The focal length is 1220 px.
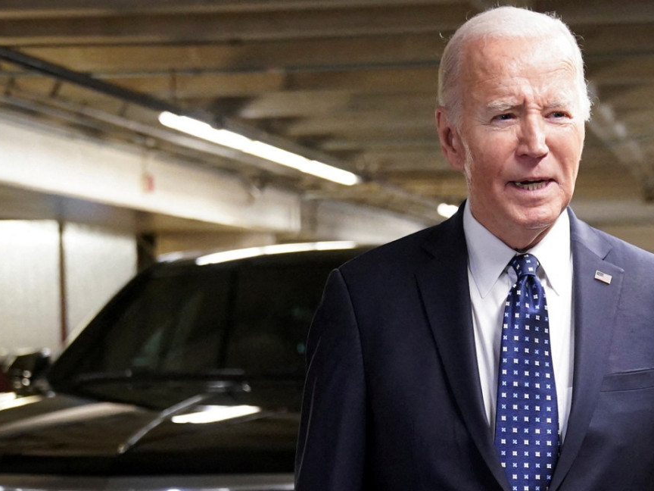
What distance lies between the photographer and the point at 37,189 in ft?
38.9

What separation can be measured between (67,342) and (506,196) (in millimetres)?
2754

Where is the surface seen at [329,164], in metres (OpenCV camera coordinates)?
(0.03, -0.88, 13.34)

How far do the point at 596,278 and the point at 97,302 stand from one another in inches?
680

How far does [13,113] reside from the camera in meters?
11.3

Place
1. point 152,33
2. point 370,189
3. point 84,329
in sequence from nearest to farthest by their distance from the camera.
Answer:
point 84,329 < point 152,33 < point 370,189

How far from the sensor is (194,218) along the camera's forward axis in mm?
15794

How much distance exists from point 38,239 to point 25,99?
663cm

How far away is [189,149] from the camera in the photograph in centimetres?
1457

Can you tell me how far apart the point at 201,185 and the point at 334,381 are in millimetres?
14542

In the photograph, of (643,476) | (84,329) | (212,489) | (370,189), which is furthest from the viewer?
(370,189)

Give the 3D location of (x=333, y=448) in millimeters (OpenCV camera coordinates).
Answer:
(8, 269, 1618)

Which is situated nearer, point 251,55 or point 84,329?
point 84,329

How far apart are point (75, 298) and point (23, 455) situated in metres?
14.9

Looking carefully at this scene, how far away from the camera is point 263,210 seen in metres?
18.4

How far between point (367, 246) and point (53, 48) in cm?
549

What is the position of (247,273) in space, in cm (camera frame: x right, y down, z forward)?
(-25, 9, 392)

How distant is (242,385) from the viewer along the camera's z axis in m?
3.53

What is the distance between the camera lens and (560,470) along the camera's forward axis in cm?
153

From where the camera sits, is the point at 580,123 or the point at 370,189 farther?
the point at 370,189

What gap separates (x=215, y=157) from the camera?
15.5 m

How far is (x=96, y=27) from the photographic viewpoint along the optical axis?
7976 millimetres

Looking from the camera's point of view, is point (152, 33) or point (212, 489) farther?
point (152, 33)
